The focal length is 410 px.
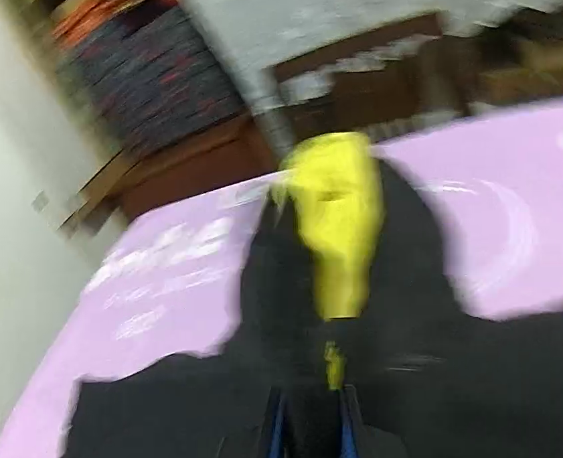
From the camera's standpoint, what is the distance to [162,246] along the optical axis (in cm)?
52.2

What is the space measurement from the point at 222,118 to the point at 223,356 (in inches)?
42.52

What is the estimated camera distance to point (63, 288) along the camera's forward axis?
1198 mm

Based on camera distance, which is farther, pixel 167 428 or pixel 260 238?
pixel 260 238

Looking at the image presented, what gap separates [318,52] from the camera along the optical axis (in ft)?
2.31

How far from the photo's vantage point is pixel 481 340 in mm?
196

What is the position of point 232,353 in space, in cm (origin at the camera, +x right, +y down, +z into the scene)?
(-3.6, 8.9, 28.7)

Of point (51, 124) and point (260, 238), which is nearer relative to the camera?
point (260, 238)

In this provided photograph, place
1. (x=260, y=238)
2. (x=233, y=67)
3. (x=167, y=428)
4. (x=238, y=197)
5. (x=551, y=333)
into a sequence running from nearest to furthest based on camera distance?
(x=551, y=333), (x=167, y=428), (x=260, y=238), (x=238, y=197), (x=233, y=67)

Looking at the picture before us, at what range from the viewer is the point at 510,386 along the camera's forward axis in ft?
0.53

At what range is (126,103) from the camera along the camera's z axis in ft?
4.33

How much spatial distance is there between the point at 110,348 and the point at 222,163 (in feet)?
2.72

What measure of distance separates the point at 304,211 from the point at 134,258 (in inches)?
10.94

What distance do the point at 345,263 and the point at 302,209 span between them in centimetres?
9.9

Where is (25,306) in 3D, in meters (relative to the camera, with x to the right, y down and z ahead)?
(-0.787, 0.201, 1.068)

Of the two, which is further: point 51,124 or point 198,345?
point 51,124

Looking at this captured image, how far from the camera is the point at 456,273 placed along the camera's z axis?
0.896 ft

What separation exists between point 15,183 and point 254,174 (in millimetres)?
767

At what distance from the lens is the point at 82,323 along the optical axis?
48.0 centimetres

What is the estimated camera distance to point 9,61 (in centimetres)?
106.5

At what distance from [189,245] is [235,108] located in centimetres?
84.7

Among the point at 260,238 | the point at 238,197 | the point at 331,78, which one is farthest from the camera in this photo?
the point at 331,78

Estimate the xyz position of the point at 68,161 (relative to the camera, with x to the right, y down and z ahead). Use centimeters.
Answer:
(-71.2, -25.0, 124.4)
